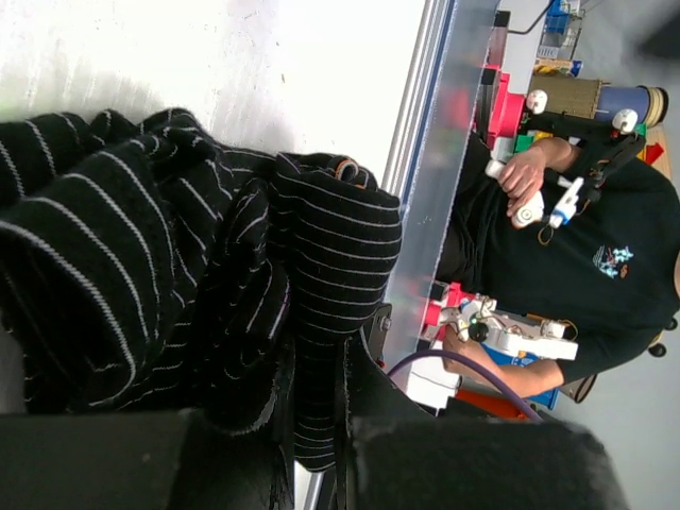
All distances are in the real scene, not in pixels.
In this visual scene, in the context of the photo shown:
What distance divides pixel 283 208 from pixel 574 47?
2.664m

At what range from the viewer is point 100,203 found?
0.207 feet

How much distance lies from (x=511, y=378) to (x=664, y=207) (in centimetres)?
51.8

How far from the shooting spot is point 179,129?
0.083 m

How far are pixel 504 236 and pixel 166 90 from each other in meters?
1.029

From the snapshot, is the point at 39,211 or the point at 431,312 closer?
the point at 39,211

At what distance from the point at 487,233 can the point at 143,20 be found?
41.04 inches

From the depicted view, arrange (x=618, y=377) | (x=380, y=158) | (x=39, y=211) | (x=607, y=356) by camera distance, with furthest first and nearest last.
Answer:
(x=618, y=377)
(x=607, y=356)
(x=380, y=158)
(x=39, y=211)

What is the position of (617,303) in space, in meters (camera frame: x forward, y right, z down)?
(0.955, 0.631, 0.105)

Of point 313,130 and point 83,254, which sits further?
point 313,130

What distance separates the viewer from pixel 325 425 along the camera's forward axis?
0.129 metres

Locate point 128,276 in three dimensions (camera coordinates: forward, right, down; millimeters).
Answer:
(66, -35, 3)

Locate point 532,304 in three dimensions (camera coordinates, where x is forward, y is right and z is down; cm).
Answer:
(101.2, 45.6, 11.3)

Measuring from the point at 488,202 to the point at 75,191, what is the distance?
105.8cm

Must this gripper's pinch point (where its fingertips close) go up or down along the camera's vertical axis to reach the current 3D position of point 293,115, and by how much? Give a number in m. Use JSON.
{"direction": "up", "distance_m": 0.074}

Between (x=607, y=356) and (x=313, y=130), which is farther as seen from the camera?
(x=607, y=356)

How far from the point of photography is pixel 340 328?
4.56 inches

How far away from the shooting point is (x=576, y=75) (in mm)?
2227

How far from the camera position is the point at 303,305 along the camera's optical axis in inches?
4.52

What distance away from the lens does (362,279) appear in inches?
4.41

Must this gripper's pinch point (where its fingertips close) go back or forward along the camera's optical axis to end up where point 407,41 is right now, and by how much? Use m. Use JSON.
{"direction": "forward", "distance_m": 0.113}

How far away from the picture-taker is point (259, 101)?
0.401 feet

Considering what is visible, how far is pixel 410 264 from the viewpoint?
0.474 meters

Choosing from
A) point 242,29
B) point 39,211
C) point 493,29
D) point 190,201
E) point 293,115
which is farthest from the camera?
point 493,29

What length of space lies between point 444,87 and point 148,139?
1.293 ft

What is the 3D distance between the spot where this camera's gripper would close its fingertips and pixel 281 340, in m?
0.040

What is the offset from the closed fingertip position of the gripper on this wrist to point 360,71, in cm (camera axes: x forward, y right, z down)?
(4.8, 1.5, -11.3)
